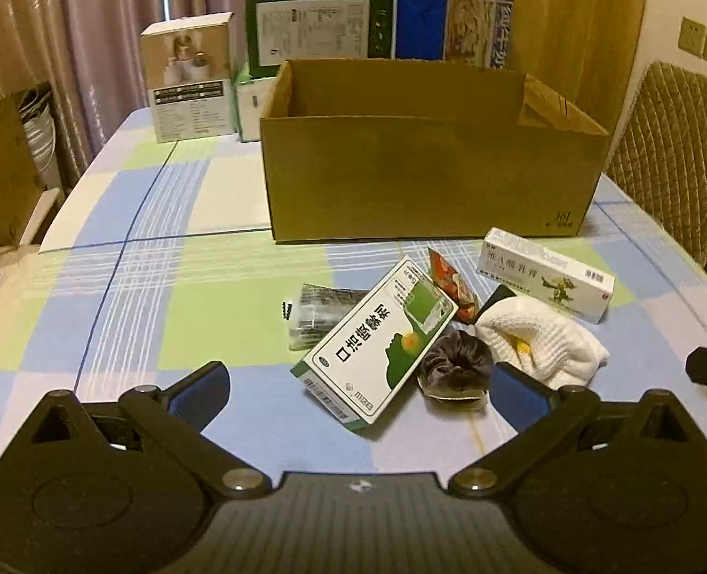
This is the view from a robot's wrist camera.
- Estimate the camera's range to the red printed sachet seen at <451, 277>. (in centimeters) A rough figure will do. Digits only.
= 30
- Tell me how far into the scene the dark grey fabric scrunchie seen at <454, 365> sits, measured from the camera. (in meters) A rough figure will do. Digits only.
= 0.25
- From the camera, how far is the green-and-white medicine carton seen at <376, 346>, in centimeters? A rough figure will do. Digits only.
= 25
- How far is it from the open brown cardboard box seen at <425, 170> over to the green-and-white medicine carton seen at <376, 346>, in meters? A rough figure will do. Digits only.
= 0.17
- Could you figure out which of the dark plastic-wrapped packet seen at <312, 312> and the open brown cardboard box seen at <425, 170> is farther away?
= open brown cardboard box
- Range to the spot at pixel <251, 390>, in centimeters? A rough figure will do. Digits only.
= 27
